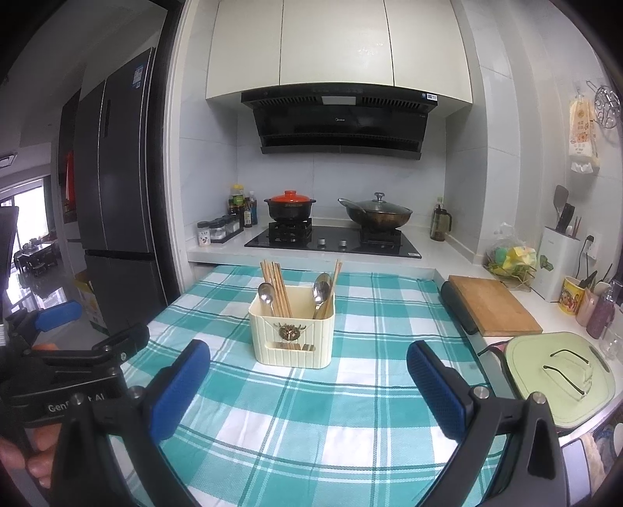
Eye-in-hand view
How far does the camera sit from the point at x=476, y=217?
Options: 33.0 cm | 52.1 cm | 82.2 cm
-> 82.2 cm
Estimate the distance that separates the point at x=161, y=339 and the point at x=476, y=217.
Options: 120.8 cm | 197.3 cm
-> 120.8 cm
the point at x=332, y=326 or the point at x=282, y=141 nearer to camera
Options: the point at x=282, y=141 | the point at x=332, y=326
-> the point at x=332, y=326
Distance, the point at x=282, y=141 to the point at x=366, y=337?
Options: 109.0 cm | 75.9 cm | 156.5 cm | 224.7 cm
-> 109.0 cm
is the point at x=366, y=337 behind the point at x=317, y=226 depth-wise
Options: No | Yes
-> No
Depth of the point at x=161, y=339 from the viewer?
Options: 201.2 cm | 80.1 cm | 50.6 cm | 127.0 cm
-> 50.6 cm
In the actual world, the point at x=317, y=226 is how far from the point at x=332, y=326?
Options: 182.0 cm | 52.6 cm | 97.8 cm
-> 97.8 cm
